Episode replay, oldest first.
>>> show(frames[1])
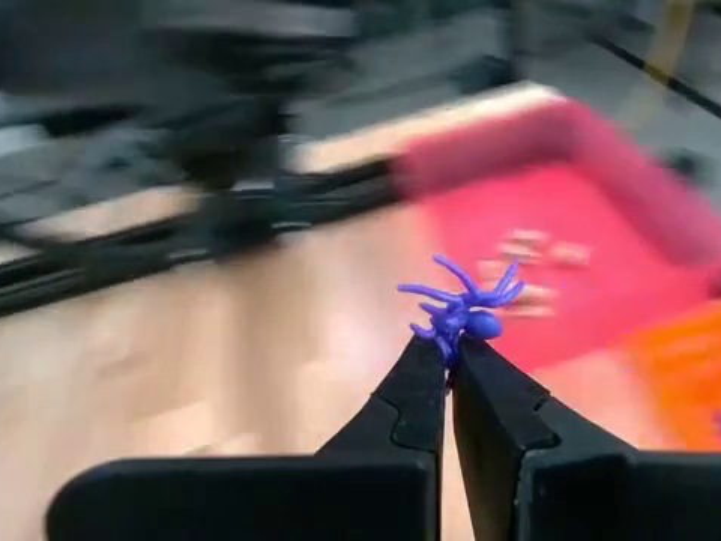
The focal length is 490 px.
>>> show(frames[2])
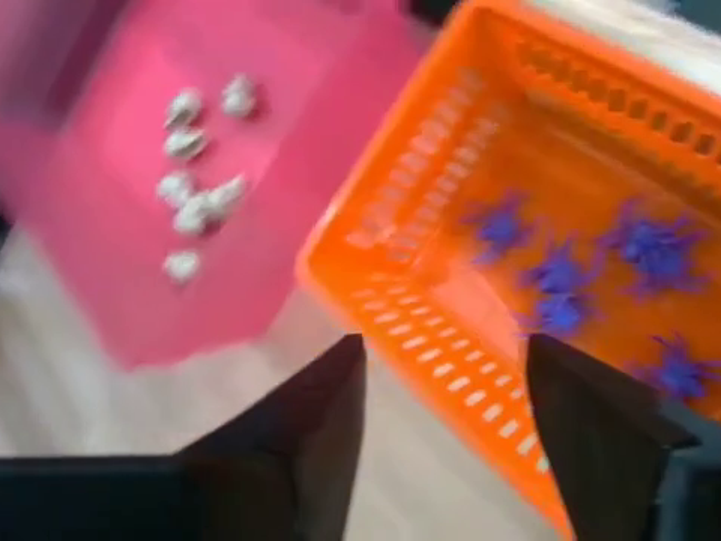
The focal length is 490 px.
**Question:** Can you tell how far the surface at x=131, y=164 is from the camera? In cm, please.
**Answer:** ~31.9 centimetres.

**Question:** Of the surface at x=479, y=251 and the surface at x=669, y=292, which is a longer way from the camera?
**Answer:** The surface at x=479, y=251.

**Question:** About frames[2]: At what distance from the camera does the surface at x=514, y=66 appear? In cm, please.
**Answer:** ~16.7 centimetres.

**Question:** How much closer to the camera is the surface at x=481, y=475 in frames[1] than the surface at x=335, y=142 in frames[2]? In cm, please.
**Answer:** 11.5 centimetres.

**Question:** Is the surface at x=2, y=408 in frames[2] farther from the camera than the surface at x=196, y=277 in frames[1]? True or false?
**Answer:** False.

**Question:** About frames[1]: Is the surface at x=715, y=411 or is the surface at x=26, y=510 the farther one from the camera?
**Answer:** The surface at x=26, y=510.

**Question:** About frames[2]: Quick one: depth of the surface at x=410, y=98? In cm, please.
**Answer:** ~16.0 centimetres.

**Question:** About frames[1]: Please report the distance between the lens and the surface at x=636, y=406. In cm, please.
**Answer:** ~29.7 centimetres.

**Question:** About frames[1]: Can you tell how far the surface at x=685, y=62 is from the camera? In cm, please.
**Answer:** ~222.0 centimetres.

